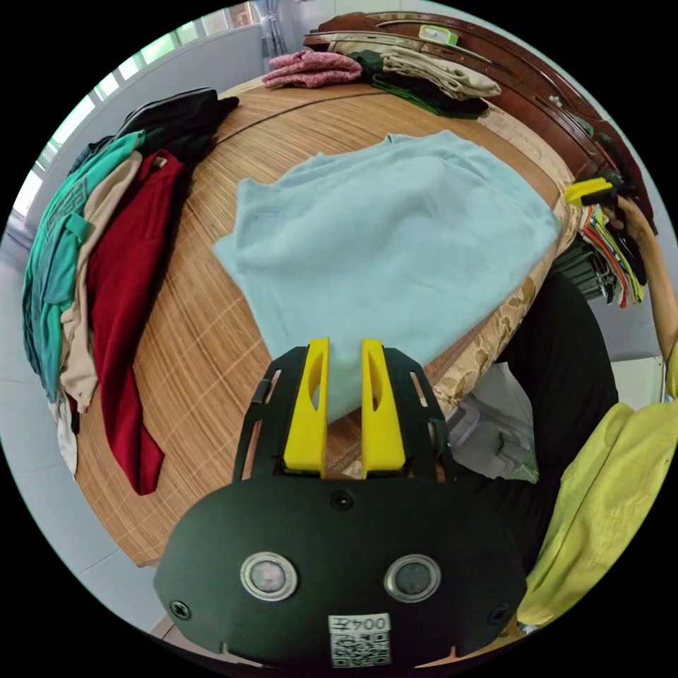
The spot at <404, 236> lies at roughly 0.224 meters from the camera.
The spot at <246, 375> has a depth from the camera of 0.239 meters.
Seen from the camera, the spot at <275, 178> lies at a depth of 0.285 meters.
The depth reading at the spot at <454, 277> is 0.226 meters.
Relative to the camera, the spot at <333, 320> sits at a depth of 0.224 meters.
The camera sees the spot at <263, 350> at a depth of 0.244 meters.
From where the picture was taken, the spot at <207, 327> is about 0.249 meters away.
